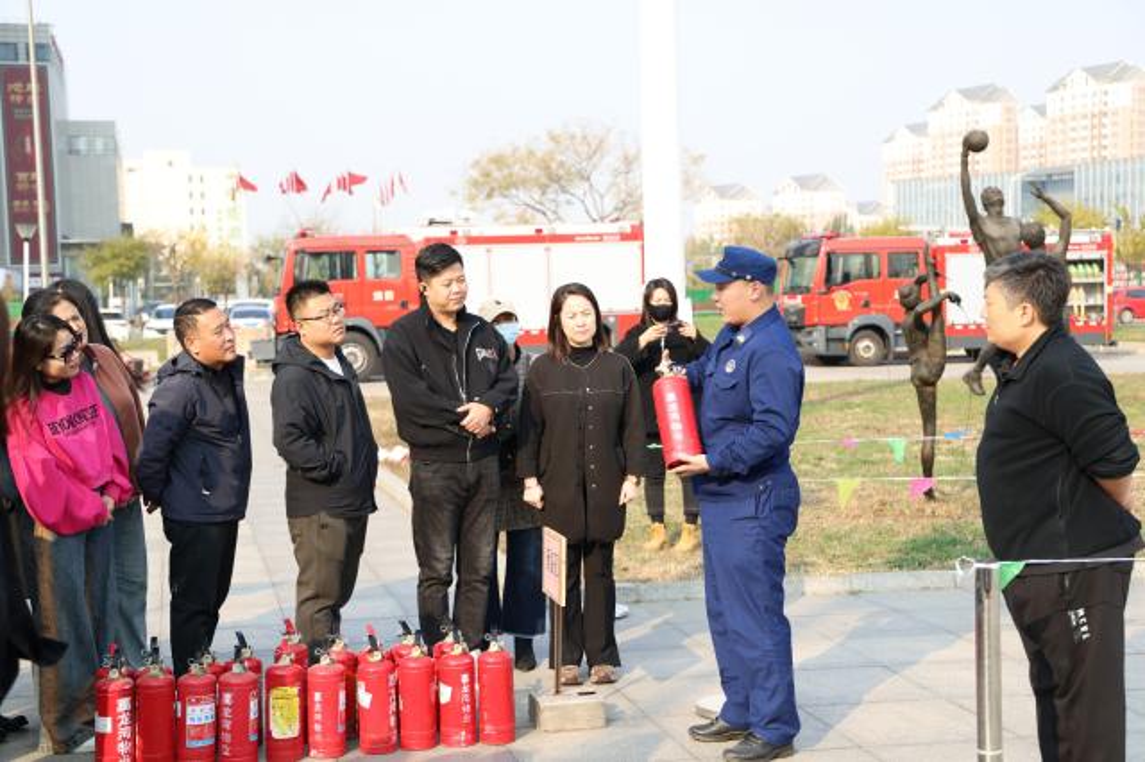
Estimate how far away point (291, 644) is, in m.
5.77
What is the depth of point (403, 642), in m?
5.80
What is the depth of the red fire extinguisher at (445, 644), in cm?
585.5
